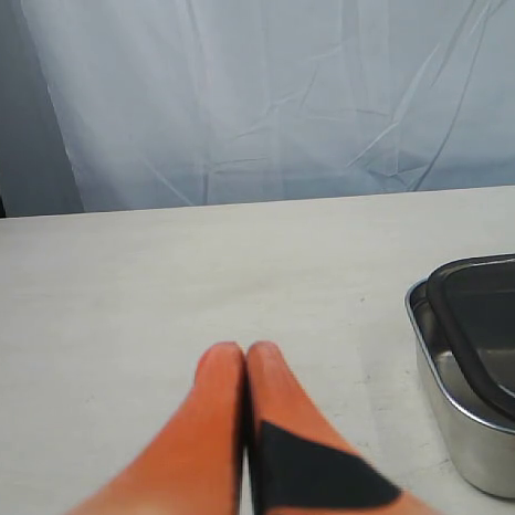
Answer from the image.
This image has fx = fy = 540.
In a straight line, how far is the lid from the fingertips? It measures 34.6 cm.
